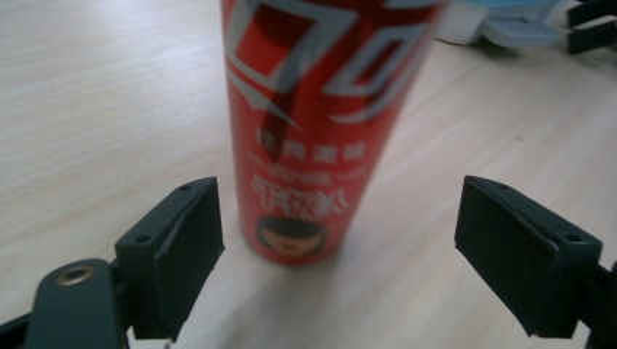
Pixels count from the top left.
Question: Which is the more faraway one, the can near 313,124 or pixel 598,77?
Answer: Pixel 598,77

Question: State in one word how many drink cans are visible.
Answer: One

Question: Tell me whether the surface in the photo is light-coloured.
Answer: Yes, it is.

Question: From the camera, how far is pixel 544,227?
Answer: About 68 millimeters

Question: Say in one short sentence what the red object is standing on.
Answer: The red can is standing on a pale wood-grain surface.

